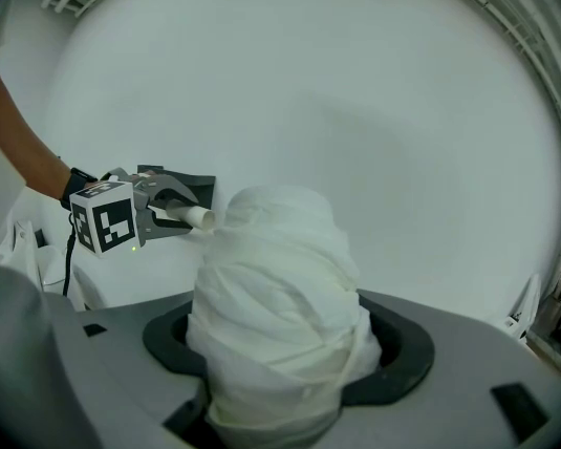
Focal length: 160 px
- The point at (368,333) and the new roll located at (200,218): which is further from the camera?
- the new roll located at (200,218)
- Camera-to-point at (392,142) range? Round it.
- around 30 centimetres
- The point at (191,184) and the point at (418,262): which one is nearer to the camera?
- the point at (191,184)
